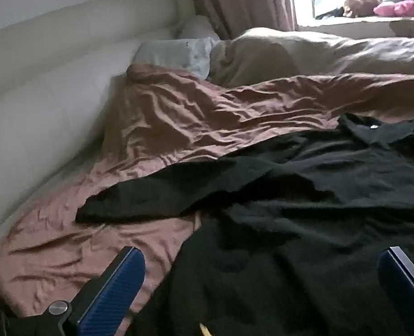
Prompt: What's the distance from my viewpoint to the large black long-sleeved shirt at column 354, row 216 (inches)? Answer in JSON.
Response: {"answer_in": 14.9}

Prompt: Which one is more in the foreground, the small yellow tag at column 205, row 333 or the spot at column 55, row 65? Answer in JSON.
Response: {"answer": "small yellow tag at column 205, row 333"}

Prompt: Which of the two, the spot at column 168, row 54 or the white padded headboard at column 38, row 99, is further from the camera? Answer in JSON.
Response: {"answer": "spot at column 168, row 54"}

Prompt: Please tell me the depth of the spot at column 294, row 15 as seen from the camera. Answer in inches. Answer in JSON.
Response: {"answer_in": 52.8}

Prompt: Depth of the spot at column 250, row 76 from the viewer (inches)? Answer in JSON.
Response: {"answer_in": 44.6}

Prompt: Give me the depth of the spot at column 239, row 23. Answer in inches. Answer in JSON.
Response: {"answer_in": 59.1}

